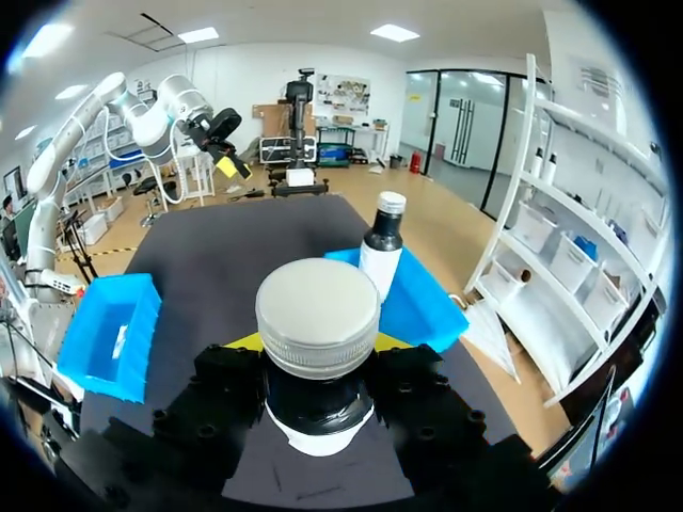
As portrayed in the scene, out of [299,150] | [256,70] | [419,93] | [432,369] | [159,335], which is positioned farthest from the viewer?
[419,93]

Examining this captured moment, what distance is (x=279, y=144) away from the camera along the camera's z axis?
3.293 meters

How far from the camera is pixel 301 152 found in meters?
2.444

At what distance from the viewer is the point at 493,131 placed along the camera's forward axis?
2359 millimetres

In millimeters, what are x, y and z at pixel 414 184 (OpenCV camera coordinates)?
(1457, -1119, 3540)

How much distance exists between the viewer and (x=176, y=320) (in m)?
0.323

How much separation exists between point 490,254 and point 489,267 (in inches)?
5.67

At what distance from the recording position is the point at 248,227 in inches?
23.45

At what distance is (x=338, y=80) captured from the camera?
11.458 ft

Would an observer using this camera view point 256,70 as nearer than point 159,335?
No

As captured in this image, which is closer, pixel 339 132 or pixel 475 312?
pixel 475 312

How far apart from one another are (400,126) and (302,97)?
10.574ft

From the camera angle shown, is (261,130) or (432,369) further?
(261,130)

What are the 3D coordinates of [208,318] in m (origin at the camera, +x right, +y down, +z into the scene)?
(-0.210, 0.120, 0.342)

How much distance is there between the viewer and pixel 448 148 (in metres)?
3.344

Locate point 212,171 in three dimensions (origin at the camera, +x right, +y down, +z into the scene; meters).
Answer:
(-2.059, -1.397, 3.467)

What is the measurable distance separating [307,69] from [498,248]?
2.529 metres

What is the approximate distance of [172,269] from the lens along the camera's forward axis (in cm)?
42.8

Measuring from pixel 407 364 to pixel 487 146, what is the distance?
3.821 m

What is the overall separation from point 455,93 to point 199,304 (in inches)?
175.18

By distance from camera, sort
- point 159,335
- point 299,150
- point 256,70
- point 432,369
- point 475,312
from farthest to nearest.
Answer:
point 256,70 → point 299,150 → point 475,312 → point 159,335 → point 432,369

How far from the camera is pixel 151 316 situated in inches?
11.36
